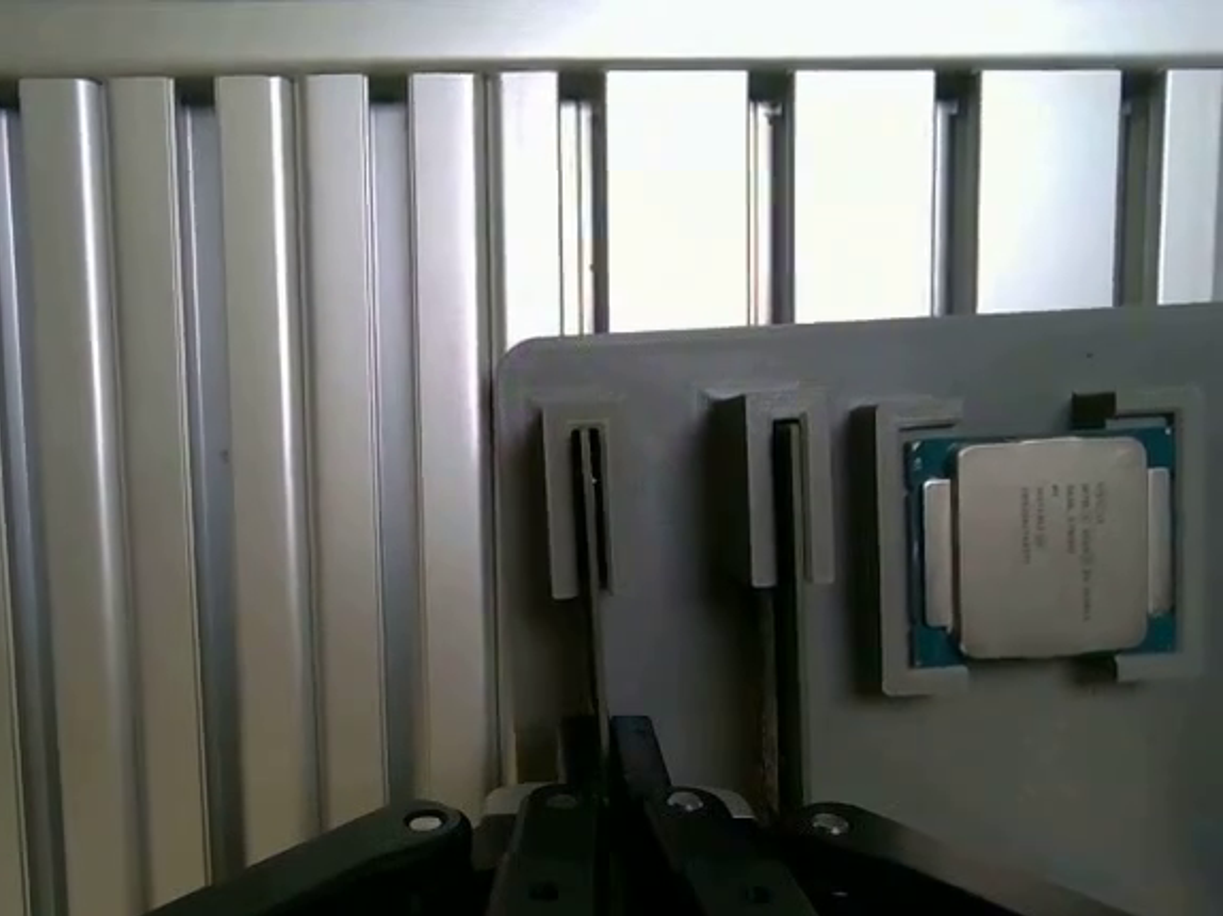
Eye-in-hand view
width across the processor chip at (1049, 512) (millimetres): 38
